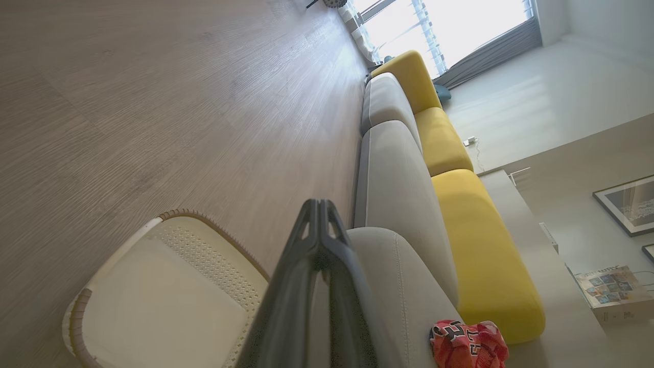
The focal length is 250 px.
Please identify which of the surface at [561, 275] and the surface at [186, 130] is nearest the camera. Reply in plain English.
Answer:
The surface at [186, 130], by the look of it.
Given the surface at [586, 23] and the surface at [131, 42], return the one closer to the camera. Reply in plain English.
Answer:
the surface at [131, 42]
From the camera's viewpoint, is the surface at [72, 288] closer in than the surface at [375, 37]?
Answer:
Yes
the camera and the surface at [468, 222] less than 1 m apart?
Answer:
No
